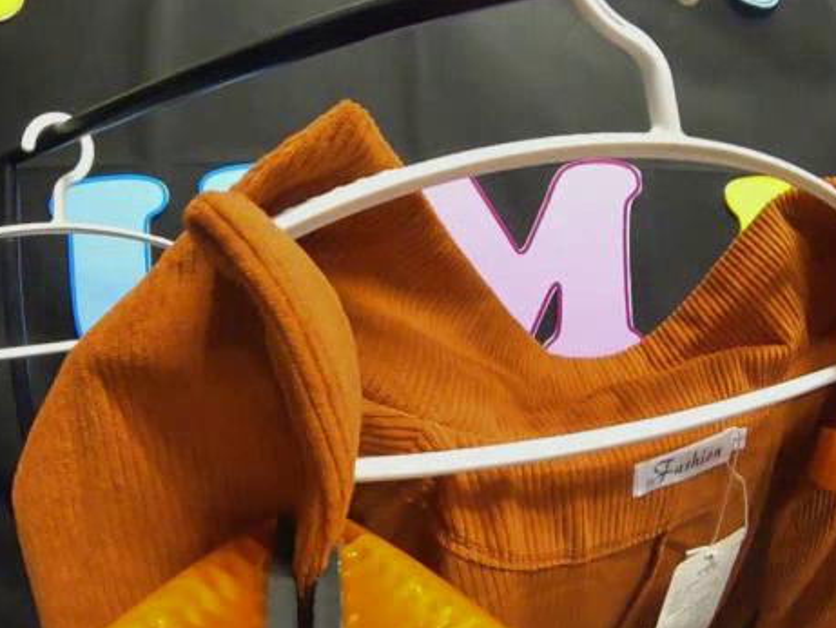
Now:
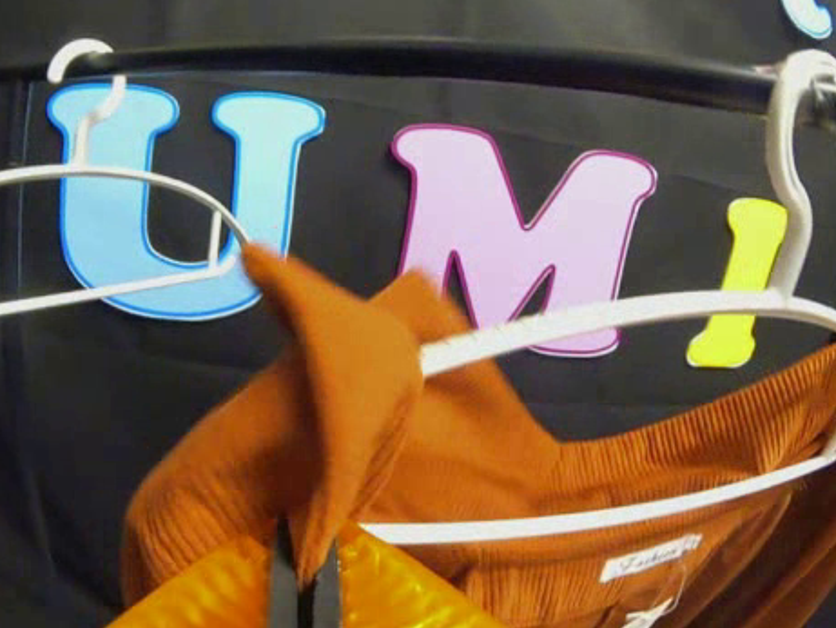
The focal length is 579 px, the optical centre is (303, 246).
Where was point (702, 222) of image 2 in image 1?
[701, 211]
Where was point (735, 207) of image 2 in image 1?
[731, 190]
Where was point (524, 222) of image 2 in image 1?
[518, 245]
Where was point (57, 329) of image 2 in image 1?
hidden
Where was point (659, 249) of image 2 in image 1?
[663, 248]
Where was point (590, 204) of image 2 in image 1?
[580, 215]
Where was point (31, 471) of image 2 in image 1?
hidden
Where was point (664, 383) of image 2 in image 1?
hidden
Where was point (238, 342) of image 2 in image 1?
hidden
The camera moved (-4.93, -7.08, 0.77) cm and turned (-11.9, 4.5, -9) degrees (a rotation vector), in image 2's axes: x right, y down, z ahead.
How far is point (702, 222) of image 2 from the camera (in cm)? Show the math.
Same point in image 1: (701, 211)
Lens distortion: too large to triangulate
Depth by eye: about 63.5 cm
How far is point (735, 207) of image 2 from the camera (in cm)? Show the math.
Same point in image 1: (731, 190)
Lens distortion: too large to triangulate
Depth by eye: about 63.1 cm
